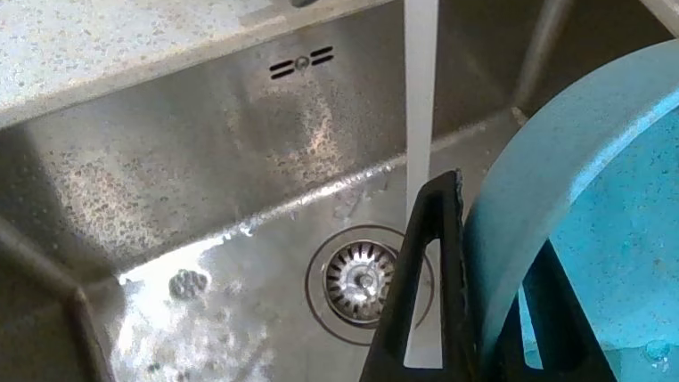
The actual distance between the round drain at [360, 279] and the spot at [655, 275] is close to 401 mm.
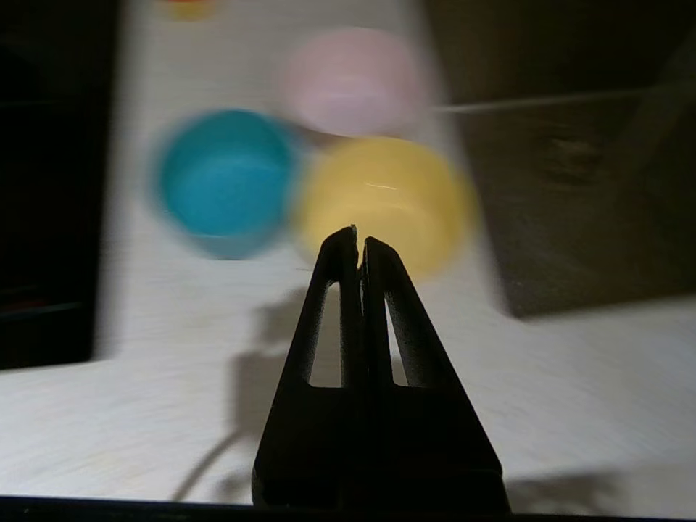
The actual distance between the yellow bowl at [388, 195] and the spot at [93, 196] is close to 257 mm.
